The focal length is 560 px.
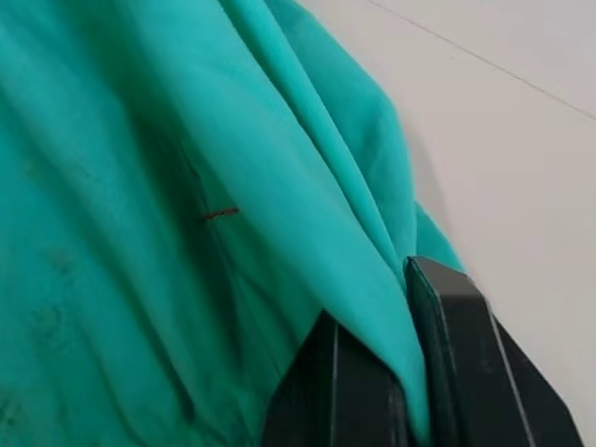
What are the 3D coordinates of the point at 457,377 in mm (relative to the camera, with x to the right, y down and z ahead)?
(18, 17, 60)

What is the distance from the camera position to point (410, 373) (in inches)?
2.53

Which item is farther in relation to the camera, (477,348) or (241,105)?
(241,105)

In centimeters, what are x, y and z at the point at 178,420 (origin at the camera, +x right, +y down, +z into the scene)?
(-2.0, 3.4, 9.8)

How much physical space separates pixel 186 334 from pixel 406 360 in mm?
48

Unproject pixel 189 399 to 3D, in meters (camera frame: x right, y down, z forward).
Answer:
(-0.018, 0.030, 0.099)

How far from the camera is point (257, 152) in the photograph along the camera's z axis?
8.3cm

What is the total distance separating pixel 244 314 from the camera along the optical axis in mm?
101

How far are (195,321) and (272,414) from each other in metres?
0.043

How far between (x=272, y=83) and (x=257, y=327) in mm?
43

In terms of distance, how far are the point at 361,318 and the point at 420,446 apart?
0.053 feet

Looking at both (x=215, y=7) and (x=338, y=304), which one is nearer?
(x=338, y=304)

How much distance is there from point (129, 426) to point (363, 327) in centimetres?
5.2

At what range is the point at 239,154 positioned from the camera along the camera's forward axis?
8.4 centimetres

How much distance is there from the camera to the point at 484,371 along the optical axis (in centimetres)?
6.1

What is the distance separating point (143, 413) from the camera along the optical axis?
0.098 metres

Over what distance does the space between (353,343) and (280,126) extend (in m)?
0.037

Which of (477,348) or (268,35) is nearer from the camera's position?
(477,348)

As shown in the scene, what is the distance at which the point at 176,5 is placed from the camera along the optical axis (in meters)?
0.100

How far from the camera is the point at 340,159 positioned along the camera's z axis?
0.091m

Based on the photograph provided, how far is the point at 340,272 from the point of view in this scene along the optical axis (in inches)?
2.86
